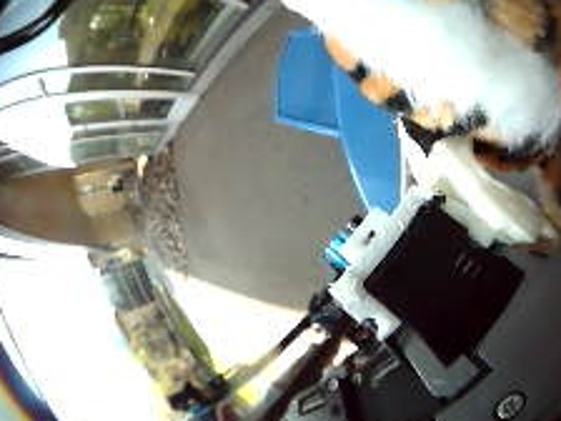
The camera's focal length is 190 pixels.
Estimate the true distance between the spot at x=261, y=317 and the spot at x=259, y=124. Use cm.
approximately 265.0 cm
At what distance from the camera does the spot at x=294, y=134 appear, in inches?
approximately 55.9 in
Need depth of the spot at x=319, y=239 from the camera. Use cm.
approximately 157.1 cm
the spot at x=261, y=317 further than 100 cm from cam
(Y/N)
Y
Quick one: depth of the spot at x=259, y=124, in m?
approximately 1.666 m
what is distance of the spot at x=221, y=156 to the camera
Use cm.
approximately 228.3 cm
